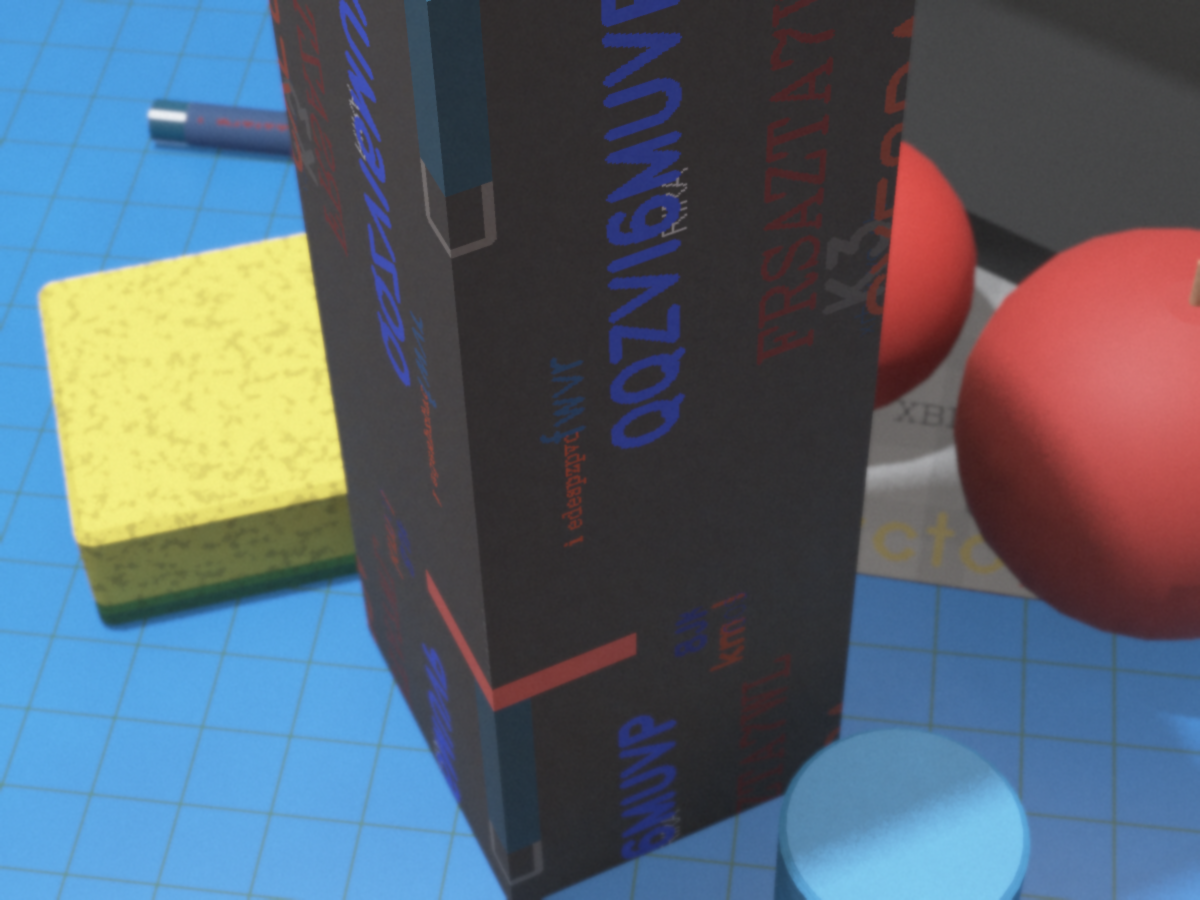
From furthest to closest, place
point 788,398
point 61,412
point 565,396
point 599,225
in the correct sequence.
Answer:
point 61,412 → point 788,398 → point 565,396 → point 599,225

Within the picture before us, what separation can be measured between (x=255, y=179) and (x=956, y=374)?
6.74 inches

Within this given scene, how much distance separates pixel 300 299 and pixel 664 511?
154 millimetres

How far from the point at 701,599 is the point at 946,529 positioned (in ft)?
0.38

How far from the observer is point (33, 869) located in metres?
0.45

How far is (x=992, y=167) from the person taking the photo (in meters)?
0.54

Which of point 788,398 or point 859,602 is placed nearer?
point 788,398

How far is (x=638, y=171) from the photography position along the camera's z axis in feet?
1.04

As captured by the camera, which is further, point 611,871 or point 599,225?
point 611,871

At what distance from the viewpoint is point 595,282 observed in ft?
1.08

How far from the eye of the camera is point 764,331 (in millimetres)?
352

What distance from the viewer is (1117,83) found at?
0.56 m

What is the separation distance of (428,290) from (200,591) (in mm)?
172

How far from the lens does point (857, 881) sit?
393mm

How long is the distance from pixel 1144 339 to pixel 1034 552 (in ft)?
0.15

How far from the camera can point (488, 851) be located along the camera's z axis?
1.456 ft

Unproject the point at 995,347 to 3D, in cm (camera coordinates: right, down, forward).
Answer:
(7.4, -1.9, 45.3)

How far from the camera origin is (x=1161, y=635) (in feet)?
1.49

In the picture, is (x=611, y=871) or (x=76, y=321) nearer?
(x=611, y=871)

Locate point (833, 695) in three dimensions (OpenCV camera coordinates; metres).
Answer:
(0.042, 0.044, 0.438)

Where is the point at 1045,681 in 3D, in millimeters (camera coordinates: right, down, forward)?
(87, 45, 474)

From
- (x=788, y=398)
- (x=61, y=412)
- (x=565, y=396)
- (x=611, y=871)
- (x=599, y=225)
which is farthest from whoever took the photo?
(x=61, y=412)

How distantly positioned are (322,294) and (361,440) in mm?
28
